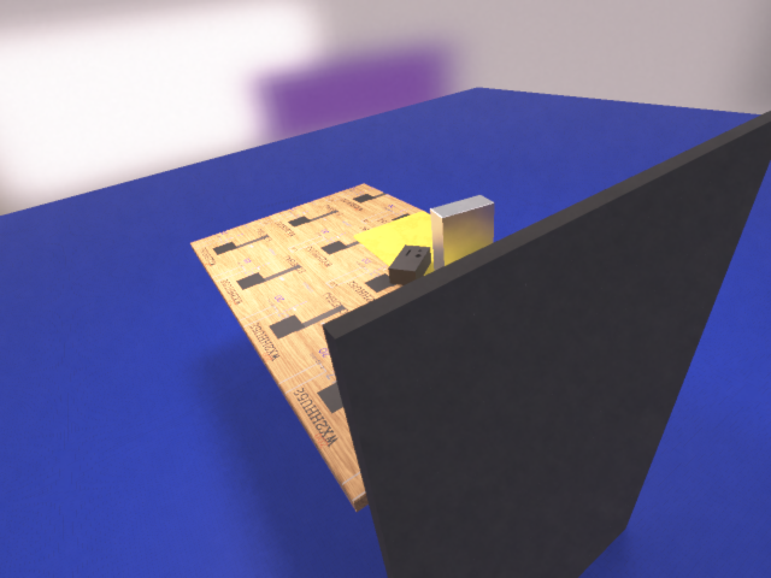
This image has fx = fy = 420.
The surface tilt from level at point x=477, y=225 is 90 deg.
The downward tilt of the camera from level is 34 deg.
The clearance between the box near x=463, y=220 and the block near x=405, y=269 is 2.5 cm.
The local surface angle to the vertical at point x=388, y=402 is 0 deg.
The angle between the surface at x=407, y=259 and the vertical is 89 deg.
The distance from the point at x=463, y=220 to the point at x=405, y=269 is 17.1 cm.
